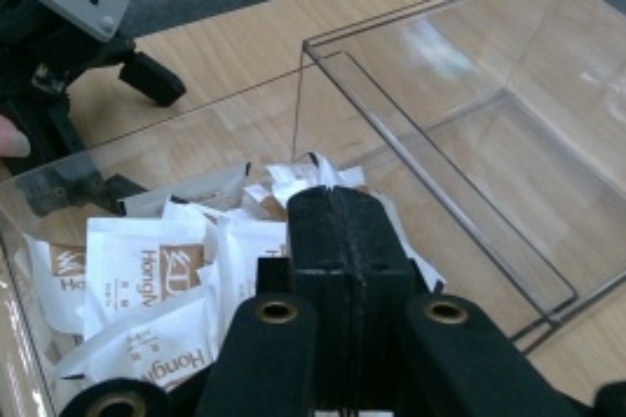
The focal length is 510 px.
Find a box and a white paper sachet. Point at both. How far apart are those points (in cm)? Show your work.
Box: pixel (556, 122), depth ≈ 35.8 cm
White paper sachet: pixel (141, 249), depth ≈ 21.6 cm
Offset in the image plane ≈ 26.3 cm
Depth offset = 35.8 − 21.6 = 14.2 cm
Straight-line distance = √(offset in the image plane² + depth offset²) = √(26.3² + 14.2²) = 29.9 cm
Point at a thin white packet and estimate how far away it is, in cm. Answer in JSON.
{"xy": [57, 261], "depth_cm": 21.9}
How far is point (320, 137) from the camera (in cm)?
25.9
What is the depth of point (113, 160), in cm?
22.8
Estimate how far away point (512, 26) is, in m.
0.317
